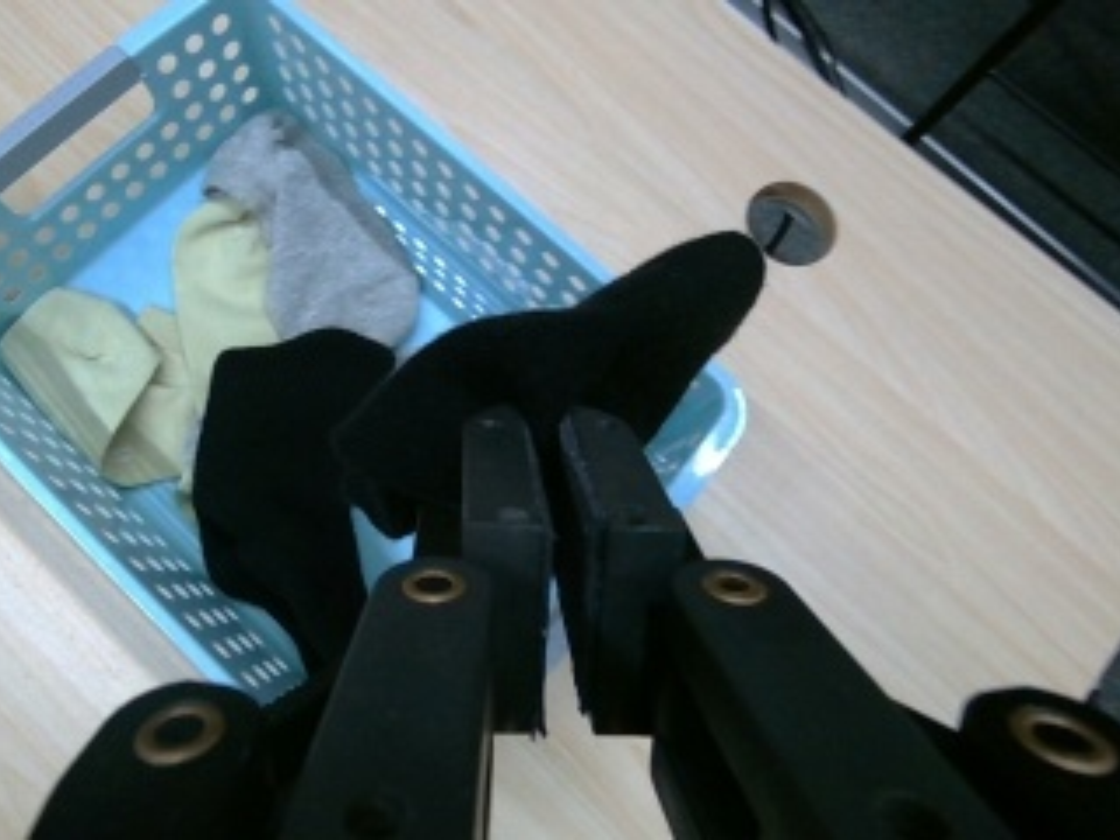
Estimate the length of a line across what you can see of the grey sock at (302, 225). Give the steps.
True size ~ 12.3 cm
Edges: (246, 123), (363, 334)
Apparent size = sqrt((363 - 246)**2 + (334 - 123)**2) = 241 px
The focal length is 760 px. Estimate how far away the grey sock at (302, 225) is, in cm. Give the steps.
Distance = focal length * true size / apparent size = 760 * 12.3 / 241 = 38.8 cm
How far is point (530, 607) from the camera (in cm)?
7.9
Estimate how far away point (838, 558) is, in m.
0.366
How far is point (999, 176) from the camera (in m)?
1.139
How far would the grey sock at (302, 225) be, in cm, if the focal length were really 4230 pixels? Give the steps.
Distance = focal length * true size / apparent size = 4230 * 12.3 / 241 = 215.9 cm
